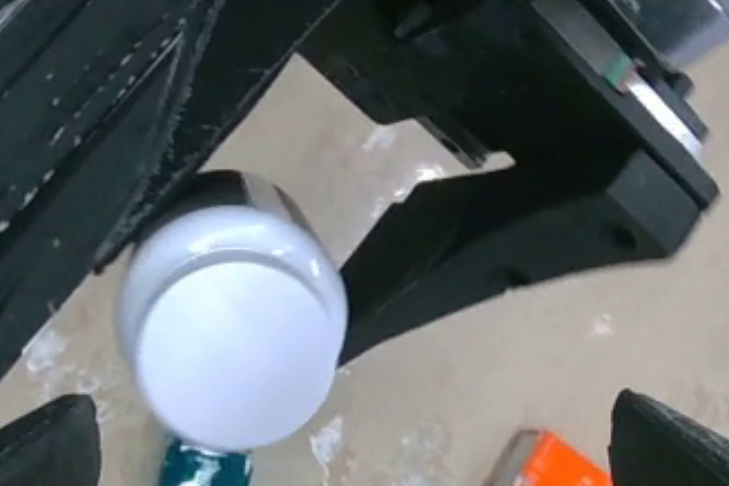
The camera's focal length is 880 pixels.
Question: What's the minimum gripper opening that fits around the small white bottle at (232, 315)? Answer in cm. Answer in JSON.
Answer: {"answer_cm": 5.2}

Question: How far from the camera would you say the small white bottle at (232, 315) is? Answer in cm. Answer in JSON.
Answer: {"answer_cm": 16.6}

